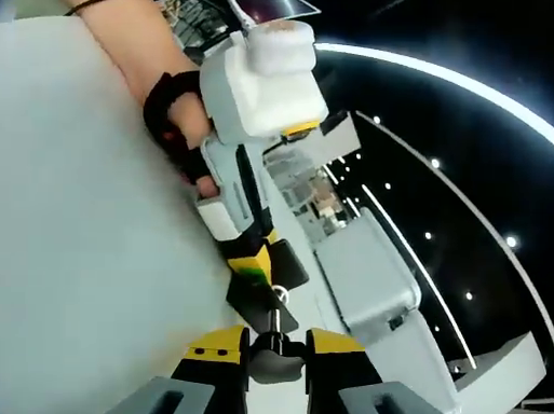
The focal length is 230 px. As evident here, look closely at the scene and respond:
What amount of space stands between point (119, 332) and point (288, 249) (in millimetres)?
142

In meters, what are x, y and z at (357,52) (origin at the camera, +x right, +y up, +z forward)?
(1.210, 2.383, 2.726)

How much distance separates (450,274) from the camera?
3449 mm

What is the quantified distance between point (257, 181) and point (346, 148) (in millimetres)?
4956

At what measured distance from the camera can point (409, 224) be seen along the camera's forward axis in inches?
178.74

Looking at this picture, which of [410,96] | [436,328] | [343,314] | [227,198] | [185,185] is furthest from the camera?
[436,328]

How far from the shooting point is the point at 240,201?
0.149 meters

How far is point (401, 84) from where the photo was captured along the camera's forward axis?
2781 millimetres

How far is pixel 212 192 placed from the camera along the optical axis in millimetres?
138

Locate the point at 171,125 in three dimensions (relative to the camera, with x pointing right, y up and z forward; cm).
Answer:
(-7.0, 5.5, 13.4)

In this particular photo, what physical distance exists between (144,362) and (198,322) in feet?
0.159

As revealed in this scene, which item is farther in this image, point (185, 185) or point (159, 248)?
point (185, 185)

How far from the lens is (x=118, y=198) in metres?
0.100

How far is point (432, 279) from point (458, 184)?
2734 millimetres

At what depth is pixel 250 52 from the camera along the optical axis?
102mm

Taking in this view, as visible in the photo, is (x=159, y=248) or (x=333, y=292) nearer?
(x=159, y=248)

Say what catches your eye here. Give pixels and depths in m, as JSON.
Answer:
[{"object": "knob", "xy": [278, 356], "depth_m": 0.090}, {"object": "fixture", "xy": [264, 293], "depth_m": 0.148}]

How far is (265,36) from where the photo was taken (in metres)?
0.093
